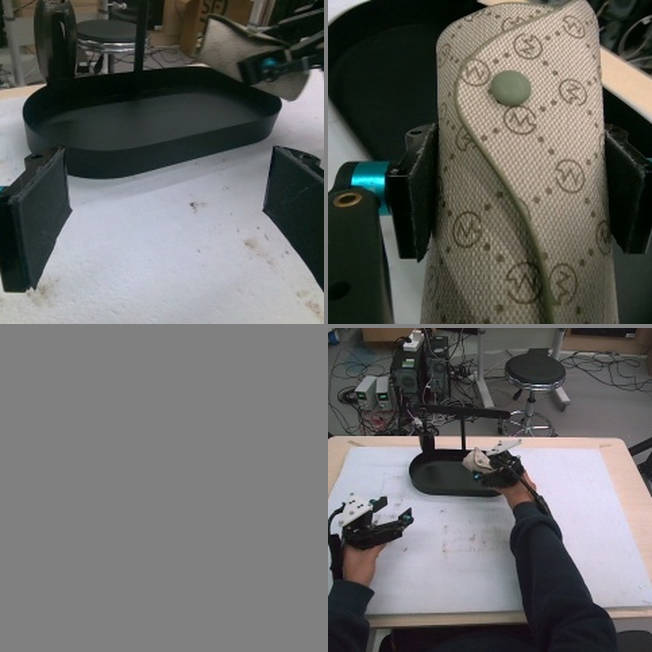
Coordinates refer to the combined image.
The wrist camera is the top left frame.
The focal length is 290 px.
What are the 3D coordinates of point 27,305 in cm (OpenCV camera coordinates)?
(-7.5, 8.0, 15.7)

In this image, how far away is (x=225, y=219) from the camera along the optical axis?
231 mm

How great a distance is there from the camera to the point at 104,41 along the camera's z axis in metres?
1.051

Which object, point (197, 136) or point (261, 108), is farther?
point (261, 108)

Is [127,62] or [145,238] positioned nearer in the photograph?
[145,238]

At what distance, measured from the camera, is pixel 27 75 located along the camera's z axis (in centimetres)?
198.8

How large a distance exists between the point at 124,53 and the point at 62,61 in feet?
2.771

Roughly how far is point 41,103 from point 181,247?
0.723ft

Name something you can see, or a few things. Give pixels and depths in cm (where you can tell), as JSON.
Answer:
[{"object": "pouch", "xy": [227, 45]}, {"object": "tray", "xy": [146, 153], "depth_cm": 25.3}]

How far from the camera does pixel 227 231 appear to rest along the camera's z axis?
0.221 meters

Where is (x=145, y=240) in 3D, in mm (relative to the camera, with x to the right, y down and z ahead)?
(-12, 55, 204)

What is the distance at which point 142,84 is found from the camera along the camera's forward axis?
391 mm

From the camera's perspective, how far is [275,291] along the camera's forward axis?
18.7 centimetres

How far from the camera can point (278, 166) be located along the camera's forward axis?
10.5 cm

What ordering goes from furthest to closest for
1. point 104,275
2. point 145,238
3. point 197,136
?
point 197,136
point 145,238
point 104,275

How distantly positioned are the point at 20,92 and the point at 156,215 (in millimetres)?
269

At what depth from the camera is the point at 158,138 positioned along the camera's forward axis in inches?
12.46
